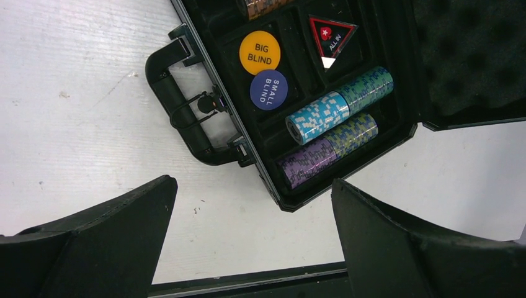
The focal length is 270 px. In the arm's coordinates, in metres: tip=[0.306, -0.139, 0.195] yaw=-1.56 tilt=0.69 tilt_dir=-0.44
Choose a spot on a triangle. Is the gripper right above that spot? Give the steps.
Triangle: at (333, 32)
Where the gripper would land: (206, 125)
Gap right in the image ≈ 0.152 m
Gap up in the image ≈ 0.107 m
Image right, in the arm's axes = (cos(yaw), sin(yaw)) = (cos(-1.56), sin(-1.56)) = (0.011, -1.000)
Image up, in the arm's axes = (-sin(yaw), cos(yaw)) = (1.000, 0.011)
Move = gap right × image right + gap up × image up = 0.152 × (0.011, -1.000) + 0.107 × (1.000, 0.011) = (0.109, -0.151) m
New position = tip + move = (0.306, -0.139) + (0.109, -0.151) = (0.415, -0.290) m
Length of the move = √(0.109² + (-0.151)²) = 0.186 m
Lined up (within 0.02 m)? 0.186 ≥ 0.02, so no
